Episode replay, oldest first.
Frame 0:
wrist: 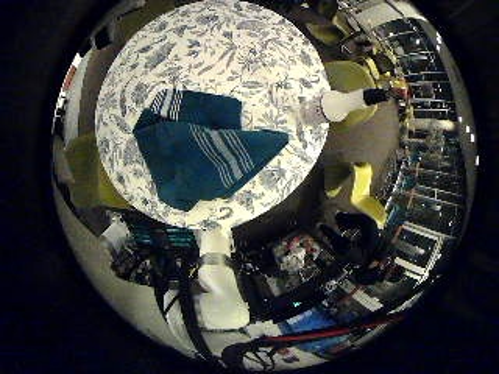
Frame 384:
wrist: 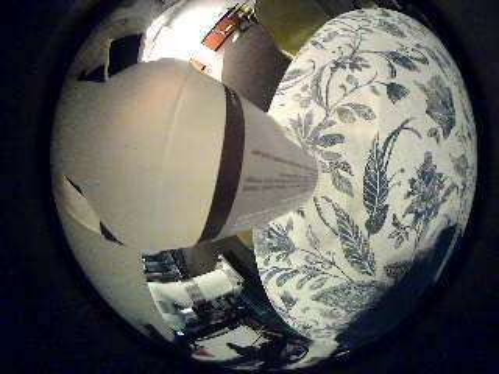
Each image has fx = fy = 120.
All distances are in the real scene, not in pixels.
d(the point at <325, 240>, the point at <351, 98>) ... 7.2 inches
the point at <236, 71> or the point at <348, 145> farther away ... the point at <236, 71>
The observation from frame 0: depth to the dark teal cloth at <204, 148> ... 7.7 inches
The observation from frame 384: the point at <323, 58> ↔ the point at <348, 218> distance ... 9.4 inches
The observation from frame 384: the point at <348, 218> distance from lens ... 4.1 inches
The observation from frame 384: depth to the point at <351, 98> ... 4.7 inches
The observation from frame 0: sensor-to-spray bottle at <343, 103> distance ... 8.5 inches
